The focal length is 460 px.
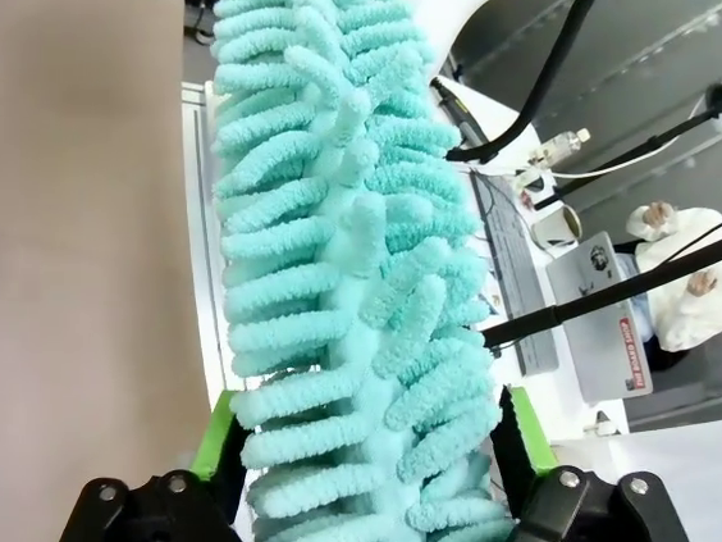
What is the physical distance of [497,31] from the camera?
2.242 m

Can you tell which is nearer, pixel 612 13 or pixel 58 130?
pixel 58 130

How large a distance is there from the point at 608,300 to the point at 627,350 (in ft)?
1.652

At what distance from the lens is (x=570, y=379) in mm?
840

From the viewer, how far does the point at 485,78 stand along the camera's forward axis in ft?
7.759

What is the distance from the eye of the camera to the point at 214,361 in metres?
0.508

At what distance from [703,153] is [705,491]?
75.47 inches

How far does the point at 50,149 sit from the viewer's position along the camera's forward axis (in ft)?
1.406

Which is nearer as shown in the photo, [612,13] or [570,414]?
[570,414]

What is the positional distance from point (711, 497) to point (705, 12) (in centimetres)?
222.8

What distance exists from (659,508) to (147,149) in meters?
0.590

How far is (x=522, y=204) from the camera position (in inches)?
38.48

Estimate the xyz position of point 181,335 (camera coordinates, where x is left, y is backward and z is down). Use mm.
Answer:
(192, -463, 67)

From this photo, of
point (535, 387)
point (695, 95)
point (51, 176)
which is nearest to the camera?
point (51, 176)

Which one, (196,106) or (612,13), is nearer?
(196,106)

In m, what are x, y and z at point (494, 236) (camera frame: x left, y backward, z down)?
(-0.253, -0.846, -0.066)

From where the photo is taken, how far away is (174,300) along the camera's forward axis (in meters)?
0.473

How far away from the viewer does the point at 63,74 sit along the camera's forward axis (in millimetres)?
466

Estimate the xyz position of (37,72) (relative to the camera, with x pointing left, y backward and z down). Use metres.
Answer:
(0.403, -0.440, -0.252)

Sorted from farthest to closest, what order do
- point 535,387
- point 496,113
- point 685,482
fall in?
point 496,113, point 535,387, point 685,482

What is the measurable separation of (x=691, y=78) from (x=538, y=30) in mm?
851

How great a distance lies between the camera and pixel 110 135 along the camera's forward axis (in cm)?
49.1

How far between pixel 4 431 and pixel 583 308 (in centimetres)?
55.2
